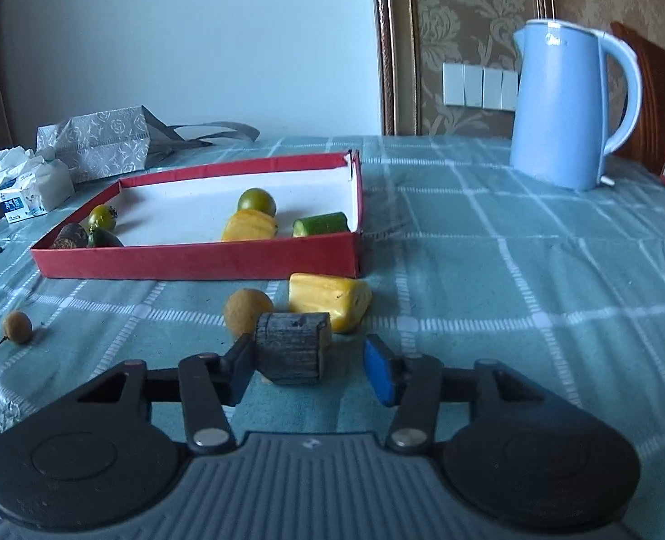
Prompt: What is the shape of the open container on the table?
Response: The open container is rectangular.

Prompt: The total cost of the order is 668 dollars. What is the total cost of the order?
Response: 668 dollars

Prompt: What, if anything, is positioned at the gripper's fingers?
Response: A dark, rough-sided chunk is at the gripper's left finger, between the two fingers.

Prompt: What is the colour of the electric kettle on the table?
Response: The electric kettle is light blue.

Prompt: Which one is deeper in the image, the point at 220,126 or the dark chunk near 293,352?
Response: The point at 220,126.

